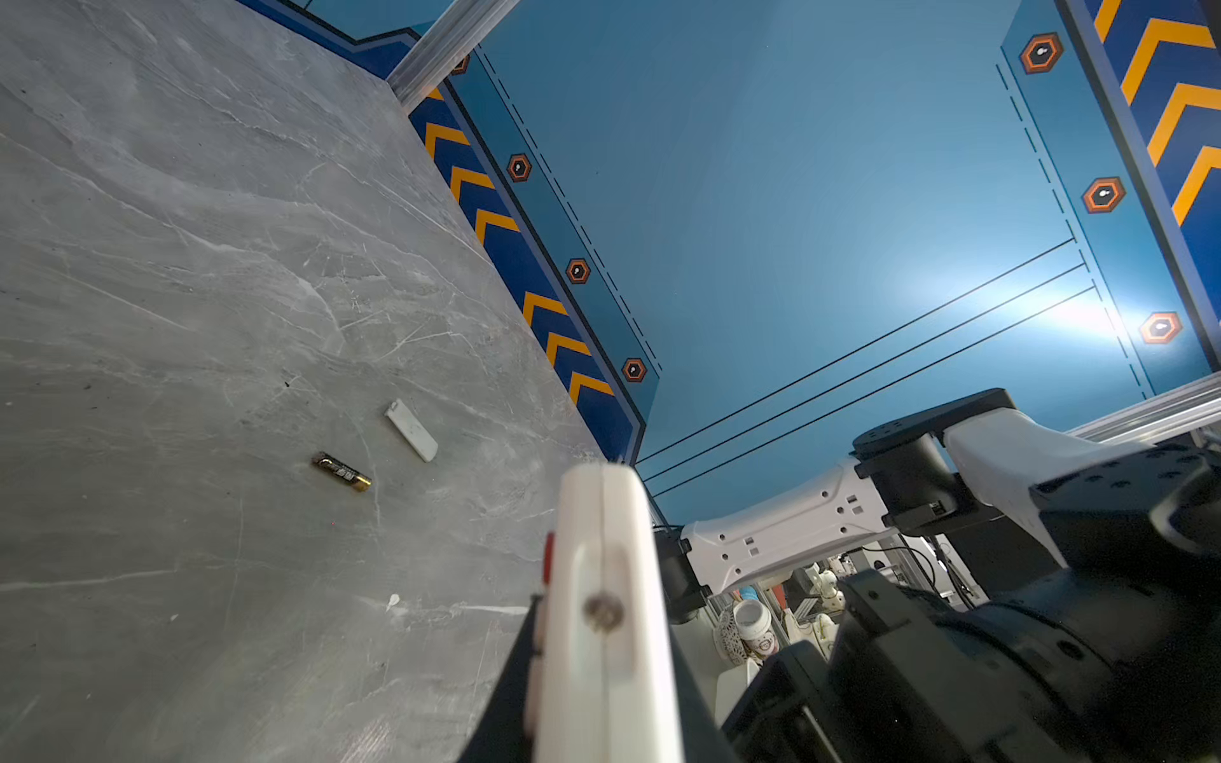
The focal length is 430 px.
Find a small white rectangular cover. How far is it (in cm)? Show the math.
Position in the image: (411, 430)
Edges: (390, 404), (434, 456)
Span in pixels = √((434 - 390)² + (456 - 404)²) = 68 px
Actual span ≈ 6.2 cm
Depth = focal length · actual span / span in pixels = 430 · 6.2 / 68 = 39.2 cm
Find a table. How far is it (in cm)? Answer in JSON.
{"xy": [198, 264], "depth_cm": 31.0}
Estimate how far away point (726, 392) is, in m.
0.76
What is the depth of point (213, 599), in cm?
23.6
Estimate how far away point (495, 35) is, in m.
0.71
